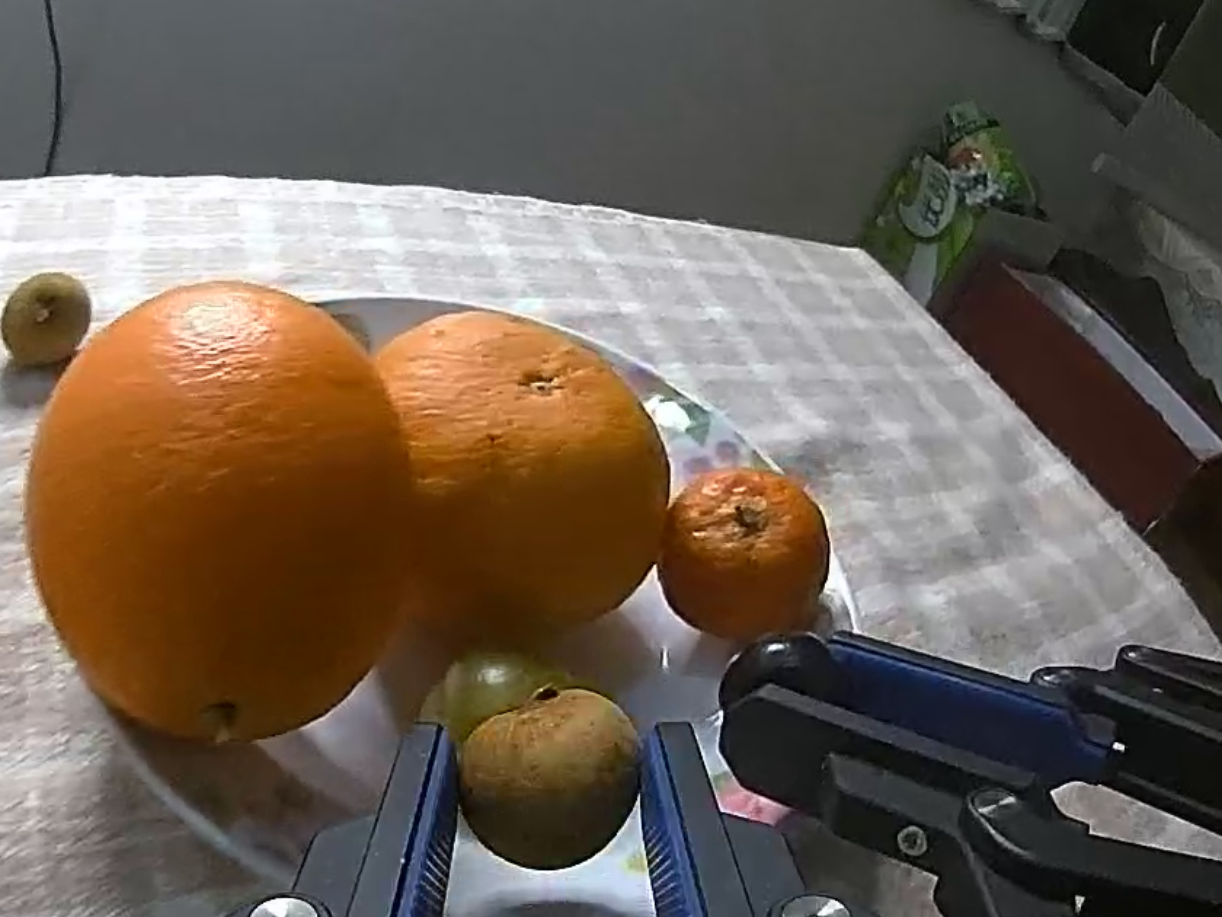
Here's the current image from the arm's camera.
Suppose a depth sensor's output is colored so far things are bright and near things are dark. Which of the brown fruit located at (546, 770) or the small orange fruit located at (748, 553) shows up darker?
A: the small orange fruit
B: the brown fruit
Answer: B
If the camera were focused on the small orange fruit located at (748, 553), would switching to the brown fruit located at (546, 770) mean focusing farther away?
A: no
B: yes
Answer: A
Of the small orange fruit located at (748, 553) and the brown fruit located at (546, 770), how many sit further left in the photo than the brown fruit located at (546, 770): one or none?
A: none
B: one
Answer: A
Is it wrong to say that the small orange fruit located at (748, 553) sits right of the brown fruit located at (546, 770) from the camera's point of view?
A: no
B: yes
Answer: A
